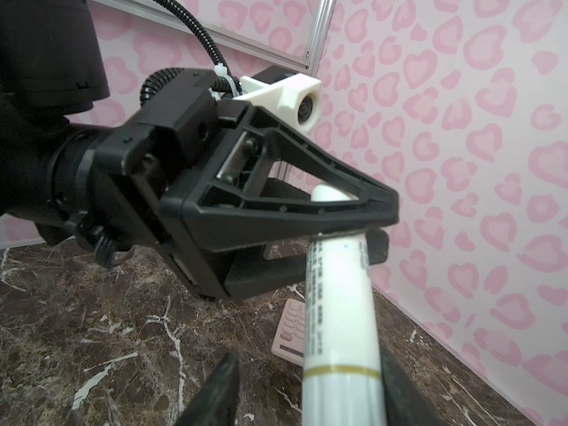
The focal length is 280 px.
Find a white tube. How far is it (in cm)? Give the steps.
Pixel: (339, 305)
Endpoints: (306, 334), (376, 334)
Size in pixels = 376 - 306 = 70 px
Actual size: about 2.3 cm
Distance from the camera = focal length * actual size / size in pixels = 280 * 2.3 / 70 = 9.2 cm
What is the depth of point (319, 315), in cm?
9.2
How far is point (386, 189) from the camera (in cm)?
11.7
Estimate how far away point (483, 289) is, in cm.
52.4
